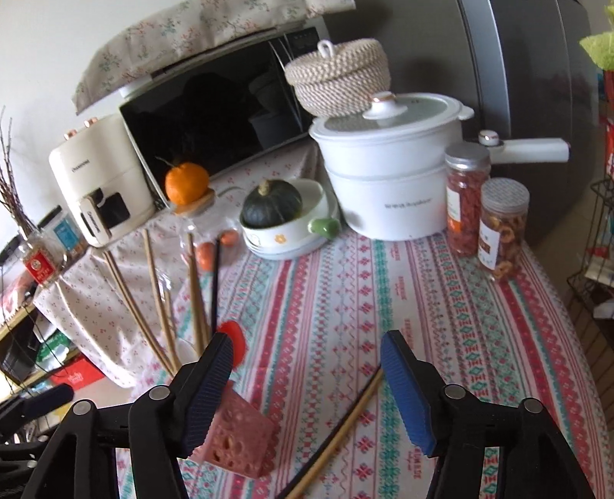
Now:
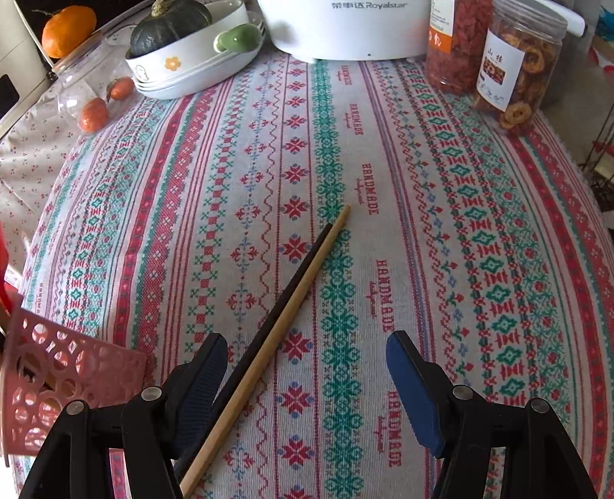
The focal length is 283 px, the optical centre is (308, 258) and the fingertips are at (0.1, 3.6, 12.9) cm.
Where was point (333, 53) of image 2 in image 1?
[387, 236]
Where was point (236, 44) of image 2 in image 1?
[325, 232]
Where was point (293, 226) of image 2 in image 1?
[366, 357]
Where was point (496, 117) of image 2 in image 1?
[491, 272]
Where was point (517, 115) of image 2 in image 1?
[503, 269]
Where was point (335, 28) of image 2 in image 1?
[387, 218]
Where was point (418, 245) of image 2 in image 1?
[434, 364]
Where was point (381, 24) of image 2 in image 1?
[416, 214]
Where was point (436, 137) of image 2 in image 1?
[450, 295]
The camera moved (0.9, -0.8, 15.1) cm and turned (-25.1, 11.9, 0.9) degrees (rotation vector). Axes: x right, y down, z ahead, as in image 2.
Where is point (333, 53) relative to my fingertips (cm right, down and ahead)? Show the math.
In image 1: (387, 236)
Lens distortion: too large to triangulate
Depth ≈ 22.8 cm
Right of the camera ≈ 2.5 cm
Down from the camera ≈ -20.4 cm
From the fingertips = (right, down, depth) − fingertips = (2.5, -20.4, 22.8) − (0.1, 3.6, 12.9) = (2.4, -24.0, 9.9) cm
Between the fingers? no
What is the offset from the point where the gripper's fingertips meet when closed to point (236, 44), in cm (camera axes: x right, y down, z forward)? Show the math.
In image 1: (325, 232)
Lens distortion: too large to triangulate
Depth ≈ 19.6 cm
Right of the camera ≈ -6.5 cm
Down from the camera ≈ -19.4 cm
From the fingertips = (right, down, depth) − fingertips = (-6.5, -19.4, 19.6) − (0.1, 3.6, 12.9) = (-6.6, -23.0, 6.7) cm
Between the fingers? no
